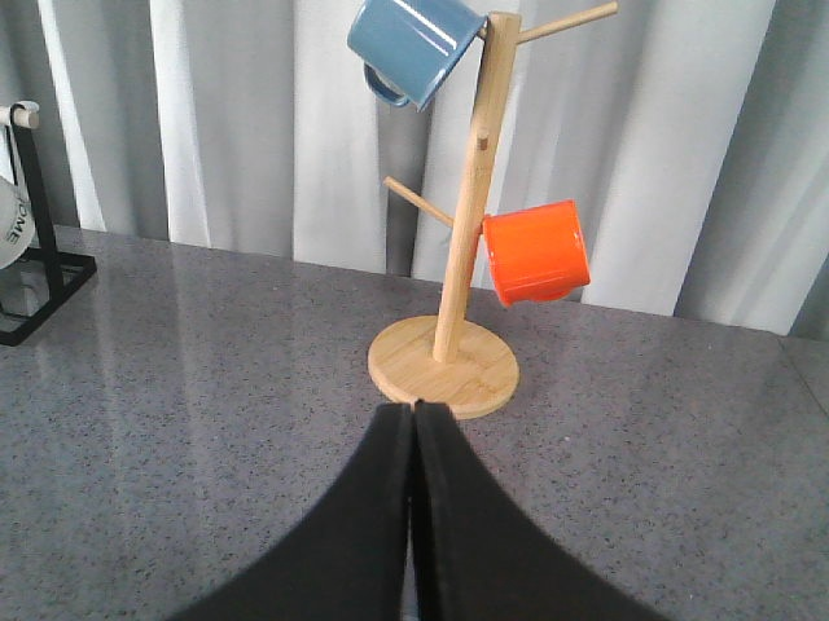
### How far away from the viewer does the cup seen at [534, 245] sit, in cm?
Its depth is about 45.9 cm.

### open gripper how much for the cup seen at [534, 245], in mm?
I'd say 68 mm.

